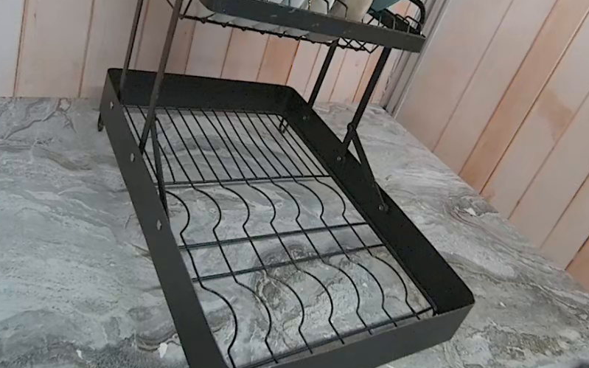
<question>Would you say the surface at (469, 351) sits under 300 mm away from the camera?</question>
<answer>no</answer>
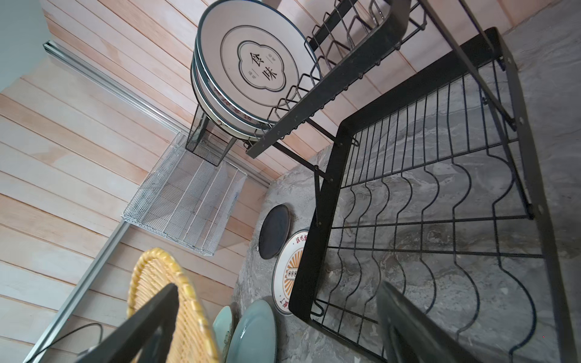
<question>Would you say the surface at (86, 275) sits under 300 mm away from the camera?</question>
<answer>no</answer>
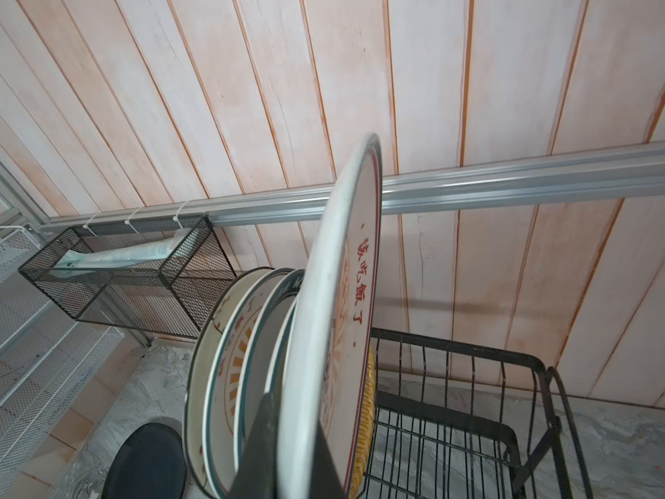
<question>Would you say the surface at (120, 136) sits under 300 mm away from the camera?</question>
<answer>no</answer>
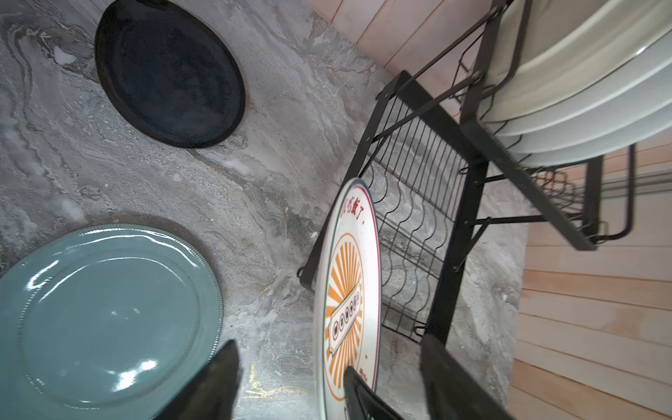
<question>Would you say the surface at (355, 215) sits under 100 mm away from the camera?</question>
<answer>no</answer>
